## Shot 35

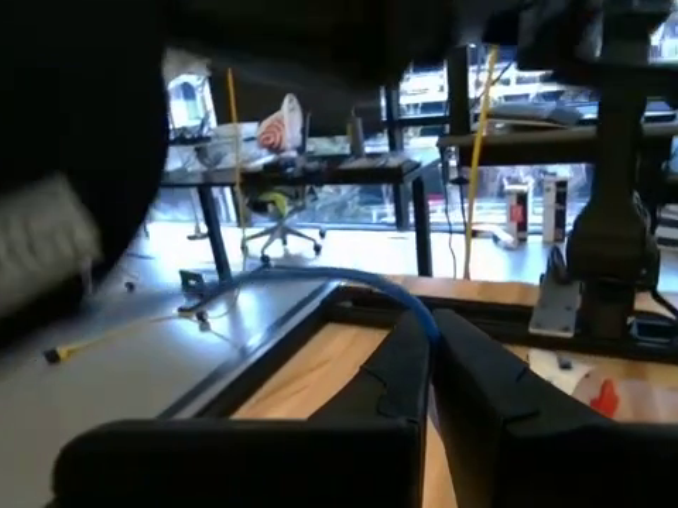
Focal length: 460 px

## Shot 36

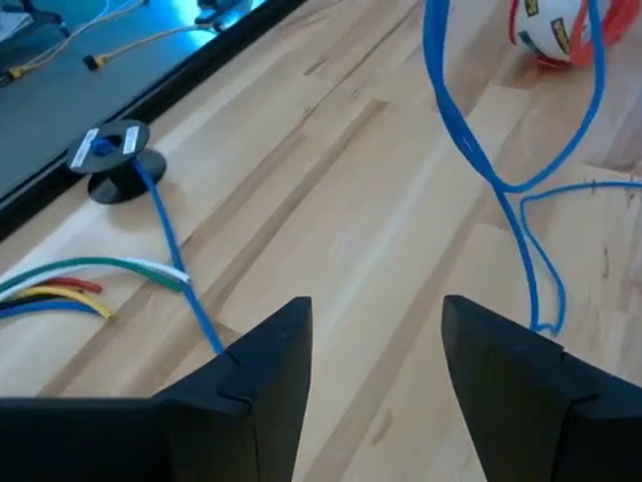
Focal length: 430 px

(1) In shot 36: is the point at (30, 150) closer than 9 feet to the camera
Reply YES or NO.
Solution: YES
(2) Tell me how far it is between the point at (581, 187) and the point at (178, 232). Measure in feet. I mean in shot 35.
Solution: 10.8
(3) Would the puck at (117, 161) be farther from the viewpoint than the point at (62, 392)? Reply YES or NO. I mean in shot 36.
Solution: YES
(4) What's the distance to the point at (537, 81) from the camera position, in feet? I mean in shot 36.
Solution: 1.2
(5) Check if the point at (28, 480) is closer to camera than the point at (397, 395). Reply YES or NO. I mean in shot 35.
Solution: NO
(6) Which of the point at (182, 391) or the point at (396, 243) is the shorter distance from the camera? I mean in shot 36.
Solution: point at (182, 391)
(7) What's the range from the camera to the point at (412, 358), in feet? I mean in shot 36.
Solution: 0.8
